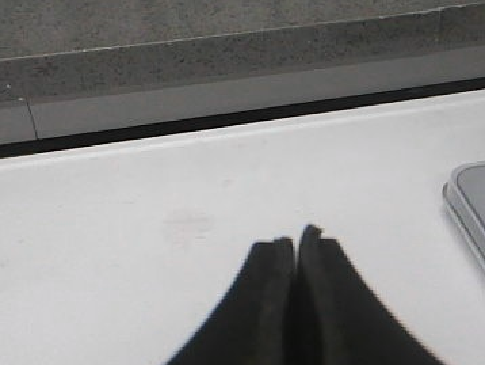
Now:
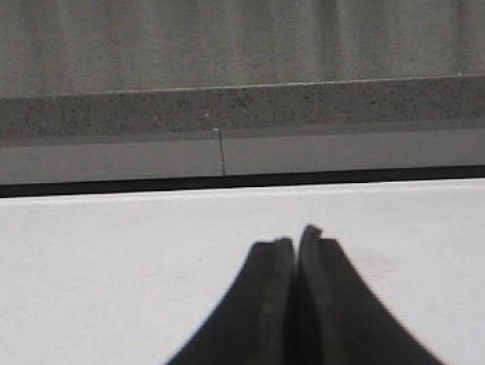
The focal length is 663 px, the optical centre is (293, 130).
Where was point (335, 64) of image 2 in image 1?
[141, 18]
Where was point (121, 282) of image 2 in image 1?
out of view
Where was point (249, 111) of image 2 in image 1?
[55, 79]
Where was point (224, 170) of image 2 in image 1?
[37, 134]
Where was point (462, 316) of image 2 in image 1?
hidden
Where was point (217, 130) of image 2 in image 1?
[22, 100]
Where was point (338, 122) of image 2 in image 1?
[148, 81]
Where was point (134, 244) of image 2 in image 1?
out of view
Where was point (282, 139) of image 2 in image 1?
[94, 100]
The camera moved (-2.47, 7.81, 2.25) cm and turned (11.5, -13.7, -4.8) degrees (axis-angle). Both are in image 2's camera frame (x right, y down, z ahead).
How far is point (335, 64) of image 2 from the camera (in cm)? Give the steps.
In image 1: (141, 18)
Lens distortion: small
Without the rotation = (141, 18) rotated by (-11.5, 13.7, 4.8) degrees = (307, 148)
Parallax in y = 148 - 64 = 84 px
Pixels from centre = 148 - 130 = 18 px
Depth = (focal length * move down - pixels from centre * move ahead) / parallax = (663 * 7.81 - 18 * 2.25) / 84 = (5178.03 - 40.5) / 84 = 5137.53 / 84 = 61.2 cm
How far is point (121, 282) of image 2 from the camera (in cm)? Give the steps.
In image 1: out of view, so can't triangulate
Depth ≈ 46.9 cm
